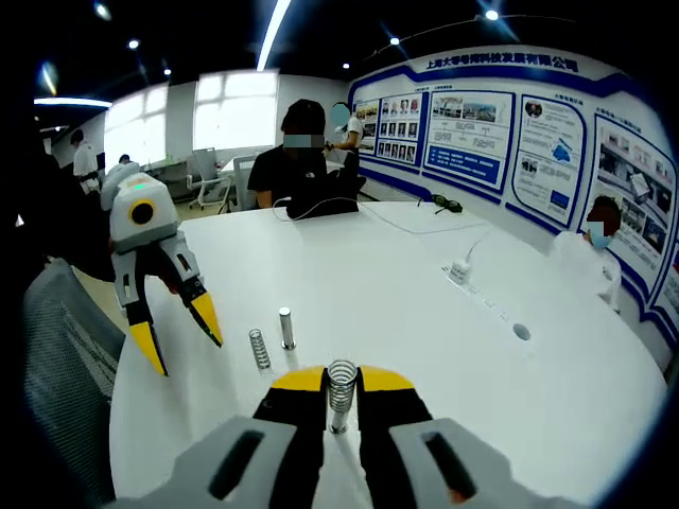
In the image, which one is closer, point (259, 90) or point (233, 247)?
point (233, 247)

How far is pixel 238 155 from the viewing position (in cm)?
362.9

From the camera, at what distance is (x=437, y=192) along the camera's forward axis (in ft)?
8.085

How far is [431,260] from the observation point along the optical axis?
0.465 m

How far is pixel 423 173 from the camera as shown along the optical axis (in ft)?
8.496

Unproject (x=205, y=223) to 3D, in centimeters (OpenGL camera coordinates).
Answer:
(-40.7, 11.6, -56.5)

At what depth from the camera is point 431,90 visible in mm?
2027

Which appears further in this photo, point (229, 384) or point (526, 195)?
point (526, 195)

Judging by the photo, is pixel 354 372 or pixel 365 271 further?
pixel 365 271

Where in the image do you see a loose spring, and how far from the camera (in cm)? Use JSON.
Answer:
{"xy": [257, 348], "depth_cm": 22.7}

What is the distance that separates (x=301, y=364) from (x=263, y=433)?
0.192m

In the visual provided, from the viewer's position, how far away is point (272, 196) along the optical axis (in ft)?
3.097

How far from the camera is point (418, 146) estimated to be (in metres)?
2.548

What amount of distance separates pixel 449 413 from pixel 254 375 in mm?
211

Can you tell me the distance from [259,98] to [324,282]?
4557mm

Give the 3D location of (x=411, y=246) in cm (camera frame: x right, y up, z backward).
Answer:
(16.3, 3.8, -51.7)

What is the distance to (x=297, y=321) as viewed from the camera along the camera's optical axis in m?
0.284

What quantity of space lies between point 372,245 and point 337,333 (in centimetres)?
27.2
